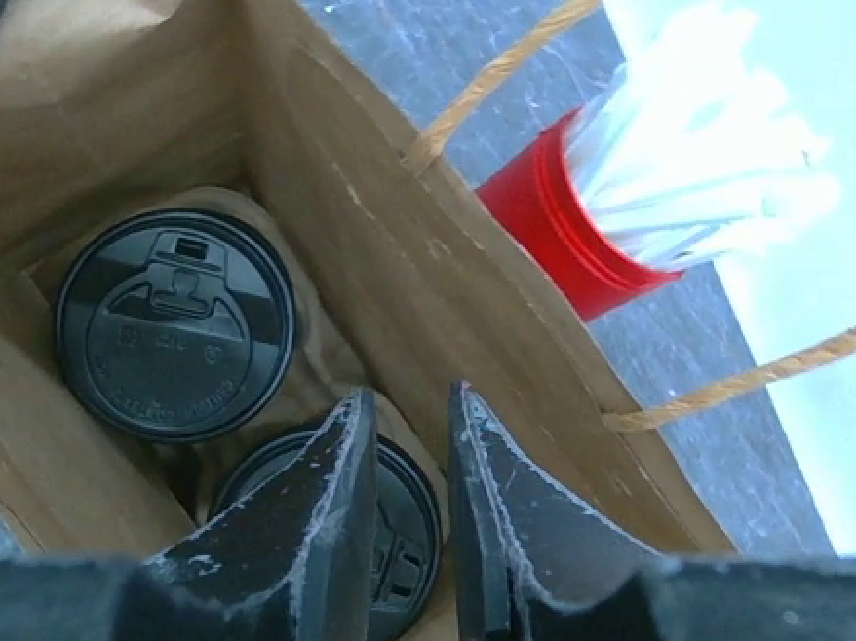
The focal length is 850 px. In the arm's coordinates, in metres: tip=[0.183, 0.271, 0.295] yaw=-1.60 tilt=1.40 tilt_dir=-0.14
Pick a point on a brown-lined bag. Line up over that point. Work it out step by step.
Brown-lined bag: at (164, 82)
Where the gripper would land: (59, 607)
Error right in the image ≈ -0.039 m (as if seen from straight overhead; perspective puts the point's pixel right of the landing spot)
Error up in the image ≈ 0.107 m
Image right, in the arm's axes = (cos(yaw), sin(yaw)) = (cos(-1.60), sin(-1.60)) = (-0.029, -1.000)
Image up, in the arm's axes = (-sin(yaw), cos(yaw)) = (1.000, -0.029)
Move = error right × image right + error up × image up = -0.039 × (-0.029, -1.000) + 0.107 × (1.000, -0.029) = (0.108, 0.036) m
Target = tip + move = (0.183, 0.271) + (0.108, 0.036) = (0.291, 0.307) m
Length of the move = √(0.108² + 0.036²) = 0.114 m
Lined up to begin with (within 0.02 m)? 0.114 ≥ 0.02, so no
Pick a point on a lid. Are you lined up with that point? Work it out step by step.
Lid: at (174, 297)
Where the gripper would land: (59, 607)
Error right in the image ≈ -0.004 m
Error up in the image ≈ 0.094 m
Image right, in the arm's axes = (cos(yaw), sin(yaw)) = (cos(-1.60), sin(-1.60)) = (-0.029, -1.000)
Image up, in the arm's axes = (-sin(yaw), cos(yaw)) = (1.000, -0.029)
Move = error right × image right + error up × image up = -0.004 × (-0.029, -1.000) + 0.094 × (1.000, -0.029) = (0.094, 0.001) m
Target = tip + move = (0.183, 0.271) + (0.094, 0.001) = (0.277, 0.272) m
Length of the move = √(0.094² + 0.001²) = 0.094 m
Lined up (within 0.02 m)? 0.094 ≥ 0.02, so no
